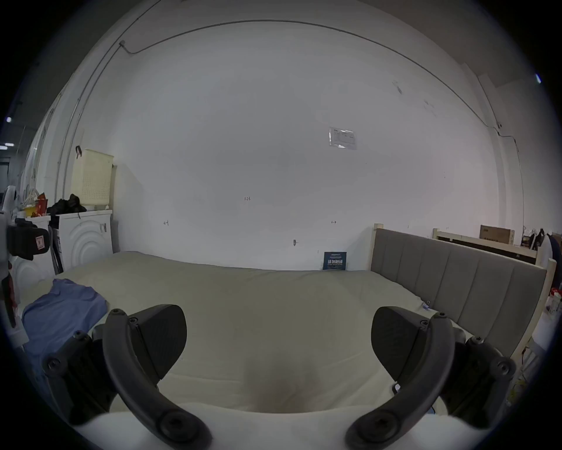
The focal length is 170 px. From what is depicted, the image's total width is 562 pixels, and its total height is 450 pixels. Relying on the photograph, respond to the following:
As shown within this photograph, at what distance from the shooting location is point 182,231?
1089 millimetres

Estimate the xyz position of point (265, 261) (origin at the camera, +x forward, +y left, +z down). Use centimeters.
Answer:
(114.2, 11.2, 25.3)

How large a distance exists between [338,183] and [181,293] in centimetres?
116.4

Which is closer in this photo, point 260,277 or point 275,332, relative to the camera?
point 275,332

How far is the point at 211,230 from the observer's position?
3.613ft

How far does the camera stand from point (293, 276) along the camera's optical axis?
991 millimetres

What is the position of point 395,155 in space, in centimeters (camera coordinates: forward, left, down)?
(112.8, -97.8, -59.7)

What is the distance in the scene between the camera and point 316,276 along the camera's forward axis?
98.8cm

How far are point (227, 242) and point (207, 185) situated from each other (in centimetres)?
42.4

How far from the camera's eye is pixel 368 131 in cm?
109.7

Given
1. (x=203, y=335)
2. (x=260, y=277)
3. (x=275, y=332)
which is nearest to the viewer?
(x=203, y=335)

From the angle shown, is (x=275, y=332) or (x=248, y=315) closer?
(x=275, y=332)

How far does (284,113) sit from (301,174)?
19.44 inches

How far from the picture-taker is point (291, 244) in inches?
45.07

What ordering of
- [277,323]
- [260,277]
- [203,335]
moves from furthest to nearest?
[260,277] > [277,323] > [203,335]

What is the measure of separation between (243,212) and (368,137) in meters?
1.144

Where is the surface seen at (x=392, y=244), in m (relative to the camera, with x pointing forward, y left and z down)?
(0.876, -0.686, 0.119)

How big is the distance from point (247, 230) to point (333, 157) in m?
0.801

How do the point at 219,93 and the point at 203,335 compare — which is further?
the point at 219,93

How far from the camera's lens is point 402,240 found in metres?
0.785

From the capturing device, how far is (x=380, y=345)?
0.212ft

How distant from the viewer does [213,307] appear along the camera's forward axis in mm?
569

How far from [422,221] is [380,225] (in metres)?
0.621
